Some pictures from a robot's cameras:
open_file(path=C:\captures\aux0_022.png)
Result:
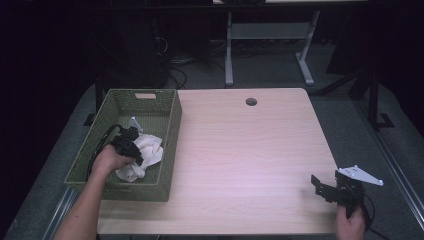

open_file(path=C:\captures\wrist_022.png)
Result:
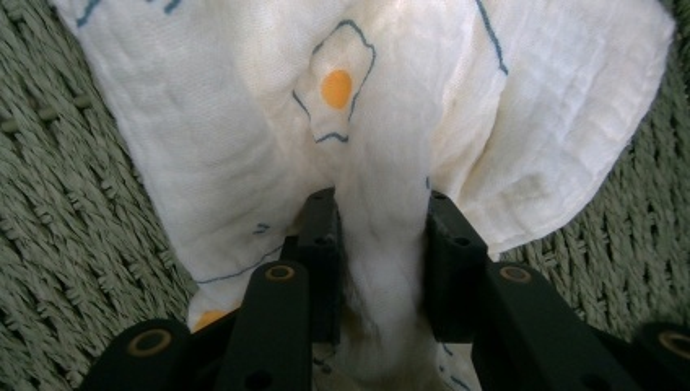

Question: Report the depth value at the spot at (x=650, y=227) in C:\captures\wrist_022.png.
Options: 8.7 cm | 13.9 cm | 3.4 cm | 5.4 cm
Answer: 13.9 cm

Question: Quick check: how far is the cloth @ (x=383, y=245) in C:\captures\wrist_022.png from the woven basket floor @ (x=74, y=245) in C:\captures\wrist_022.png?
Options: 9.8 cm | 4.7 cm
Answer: 9.8 cm

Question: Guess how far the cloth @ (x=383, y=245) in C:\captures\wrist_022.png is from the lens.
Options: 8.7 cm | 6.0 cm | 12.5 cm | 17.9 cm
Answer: 8.7 cm

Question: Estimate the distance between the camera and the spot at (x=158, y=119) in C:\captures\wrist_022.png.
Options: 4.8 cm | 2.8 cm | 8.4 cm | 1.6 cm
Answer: 8.4 cm

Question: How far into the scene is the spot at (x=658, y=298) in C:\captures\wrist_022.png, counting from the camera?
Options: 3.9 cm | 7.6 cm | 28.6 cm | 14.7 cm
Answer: 14.7 cm

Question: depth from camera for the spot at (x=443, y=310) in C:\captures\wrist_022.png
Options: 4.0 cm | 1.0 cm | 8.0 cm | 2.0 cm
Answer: 8.0 cm

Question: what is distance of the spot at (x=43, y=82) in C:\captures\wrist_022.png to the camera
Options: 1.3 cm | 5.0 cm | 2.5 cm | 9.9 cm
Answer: 9.9 cm

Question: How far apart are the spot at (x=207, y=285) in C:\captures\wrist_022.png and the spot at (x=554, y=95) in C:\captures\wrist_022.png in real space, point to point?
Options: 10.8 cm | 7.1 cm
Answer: 10.8 cm

